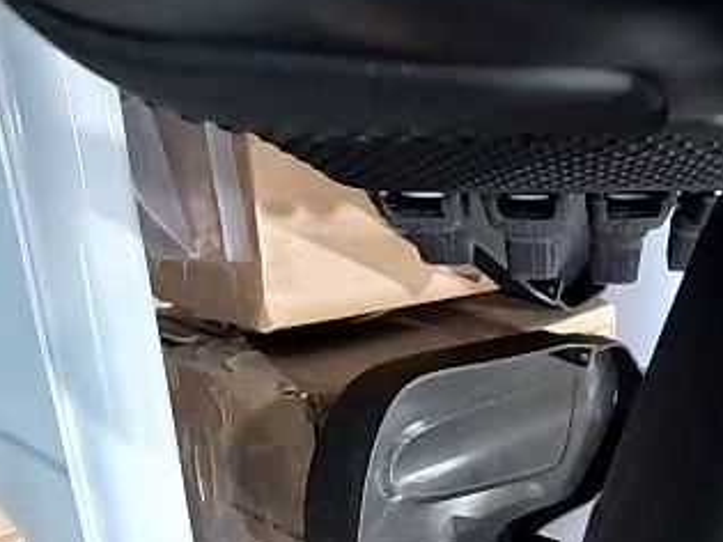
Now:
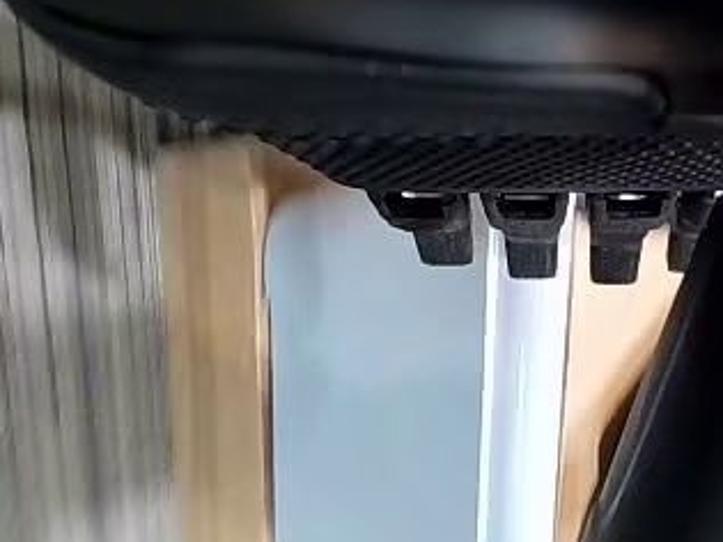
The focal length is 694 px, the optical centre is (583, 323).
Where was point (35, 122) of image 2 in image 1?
out of view
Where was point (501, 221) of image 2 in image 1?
on the gripper
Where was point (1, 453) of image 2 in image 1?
out of view
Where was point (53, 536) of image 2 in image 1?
out of view
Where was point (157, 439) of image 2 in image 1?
out of view
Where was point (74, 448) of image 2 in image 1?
out of view
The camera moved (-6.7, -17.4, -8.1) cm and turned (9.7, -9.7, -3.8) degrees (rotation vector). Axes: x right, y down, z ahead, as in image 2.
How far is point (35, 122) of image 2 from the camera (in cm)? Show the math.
Same point in image 1: out of view, so can't triangulate
Estimated depth ≈ 49.9 cm
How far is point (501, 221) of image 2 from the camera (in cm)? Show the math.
Same point in image 1: it moves with the camera, so can't triangulate
Estimated depth ≈ 15.7 cm
